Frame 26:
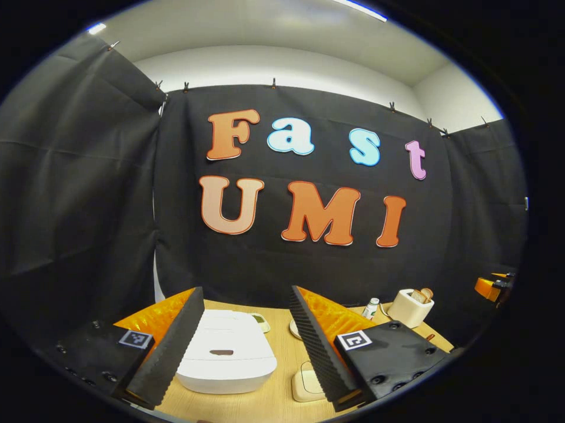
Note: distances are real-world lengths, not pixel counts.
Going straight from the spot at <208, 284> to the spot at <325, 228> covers 72.5 cm.
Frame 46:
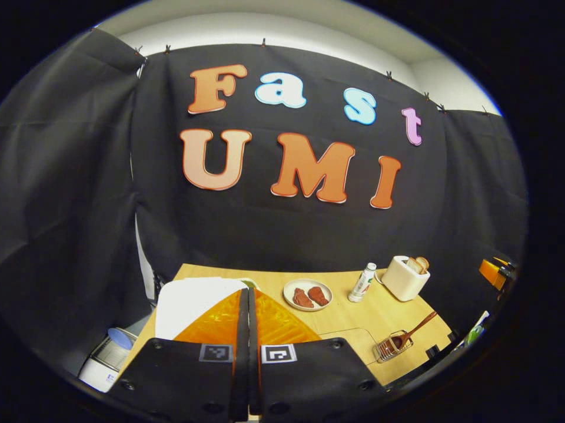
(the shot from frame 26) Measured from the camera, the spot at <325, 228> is 90.7 cm away.
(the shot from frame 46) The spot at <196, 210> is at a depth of 83.9 cm.
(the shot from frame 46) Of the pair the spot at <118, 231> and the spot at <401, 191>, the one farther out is the spot at <401, 191>.
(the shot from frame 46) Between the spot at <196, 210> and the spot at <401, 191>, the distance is 109.8 cm.
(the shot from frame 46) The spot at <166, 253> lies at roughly 91.2 cm from the camera.
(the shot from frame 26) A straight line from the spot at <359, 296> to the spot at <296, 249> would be 52.5 cm long.
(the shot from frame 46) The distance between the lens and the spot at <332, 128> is 77.9 cm.
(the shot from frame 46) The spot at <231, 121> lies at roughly 72.1 cm from the camera.
